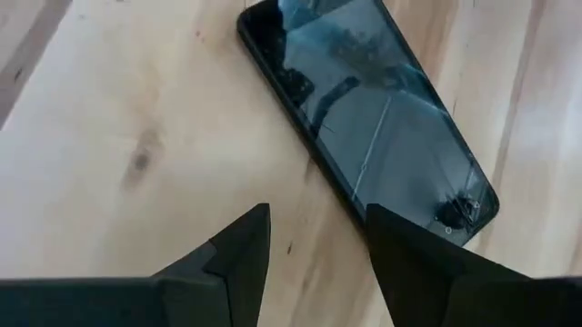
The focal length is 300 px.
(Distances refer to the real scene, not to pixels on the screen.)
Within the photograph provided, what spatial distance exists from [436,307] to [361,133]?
101mm

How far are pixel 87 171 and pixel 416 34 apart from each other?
184 mm

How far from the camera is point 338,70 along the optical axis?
0.151m

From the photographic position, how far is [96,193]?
0.123m

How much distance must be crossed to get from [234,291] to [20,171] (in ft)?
0.383

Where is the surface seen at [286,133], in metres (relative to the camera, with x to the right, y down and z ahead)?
(-0.003, -0.016, 0.148)

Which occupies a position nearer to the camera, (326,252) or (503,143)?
(326,252)

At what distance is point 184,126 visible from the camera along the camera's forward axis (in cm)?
13.4

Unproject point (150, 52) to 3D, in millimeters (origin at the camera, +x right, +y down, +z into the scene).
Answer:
(-65, -52, 133)

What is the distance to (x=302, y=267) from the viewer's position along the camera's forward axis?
0.462 feet

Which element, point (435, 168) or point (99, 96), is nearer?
point (99, 96)

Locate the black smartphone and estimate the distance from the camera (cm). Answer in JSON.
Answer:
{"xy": [368, 113], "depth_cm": 15.4}

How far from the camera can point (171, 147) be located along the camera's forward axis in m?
0.131

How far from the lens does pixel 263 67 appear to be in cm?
14.3

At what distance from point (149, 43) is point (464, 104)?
0.174 meters

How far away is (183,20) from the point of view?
13.9cm

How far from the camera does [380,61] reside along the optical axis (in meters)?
0.158
